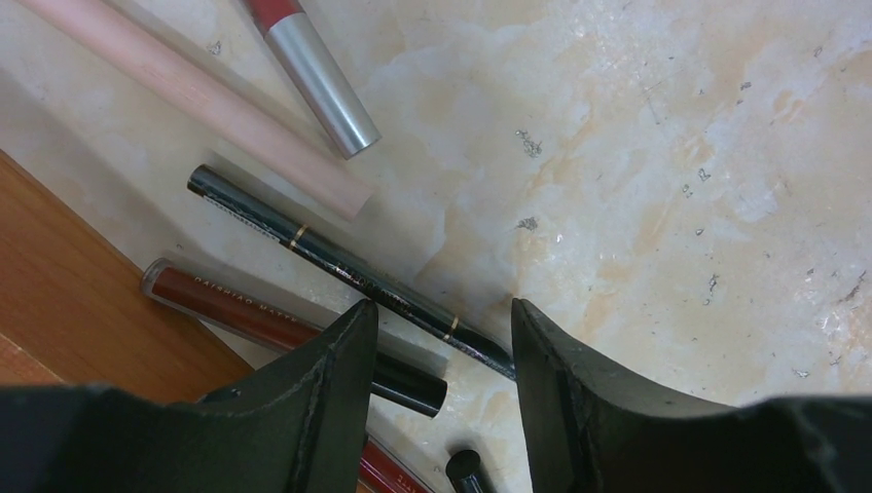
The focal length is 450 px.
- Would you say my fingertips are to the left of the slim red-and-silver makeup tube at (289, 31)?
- No.
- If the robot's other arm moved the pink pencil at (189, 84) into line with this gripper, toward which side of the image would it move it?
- Right.
